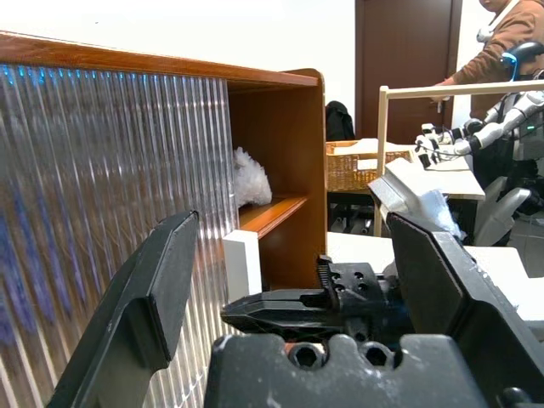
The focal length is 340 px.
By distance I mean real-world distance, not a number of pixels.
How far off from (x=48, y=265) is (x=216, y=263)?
0.13 m

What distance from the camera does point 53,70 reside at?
149 millimetres

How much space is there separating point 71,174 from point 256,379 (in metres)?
0.15

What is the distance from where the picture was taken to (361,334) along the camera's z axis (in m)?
0.19

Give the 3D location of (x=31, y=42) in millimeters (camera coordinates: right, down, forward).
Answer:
(-103, -70, 142)

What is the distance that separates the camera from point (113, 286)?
7.3cm

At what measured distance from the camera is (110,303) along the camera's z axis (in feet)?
0.23

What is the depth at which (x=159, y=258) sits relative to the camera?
0.08 meters

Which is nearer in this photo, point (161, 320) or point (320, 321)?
point (161, 320)

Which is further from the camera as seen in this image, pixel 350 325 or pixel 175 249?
pixel 350 325

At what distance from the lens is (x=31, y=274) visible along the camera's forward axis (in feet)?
0.49

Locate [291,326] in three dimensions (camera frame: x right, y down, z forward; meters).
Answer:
(0.011, 0.073, 0.200)

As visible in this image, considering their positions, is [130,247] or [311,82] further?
[311,82]

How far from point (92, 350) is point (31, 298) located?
0.11m

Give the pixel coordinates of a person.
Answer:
[510,42]

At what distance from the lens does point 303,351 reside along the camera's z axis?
2.61 inches

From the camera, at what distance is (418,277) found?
0.09 metres

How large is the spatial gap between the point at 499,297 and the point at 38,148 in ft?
0.58
